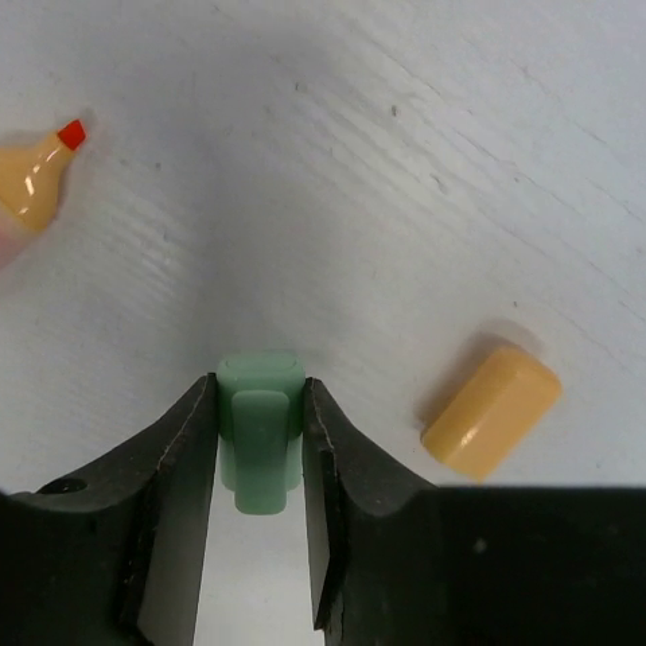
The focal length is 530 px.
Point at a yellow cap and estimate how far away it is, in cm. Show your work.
Position in the image: (513, 389)
Opposite edges: (444, 464), (537, 362)
Apparent size = sqrt((537 - 444)^2 + (464 - 362)^2) = 138 px
Real size: about 4.0 cm
Distance = focal length * real size / apparent size = 530 * 4.0 / 138 = 15.4 cm
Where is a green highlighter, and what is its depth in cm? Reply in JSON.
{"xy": [261, 384], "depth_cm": 13.6}
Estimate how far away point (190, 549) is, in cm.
10.0
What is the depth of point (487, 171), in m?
0.140
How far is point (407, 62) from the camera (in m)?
0.129
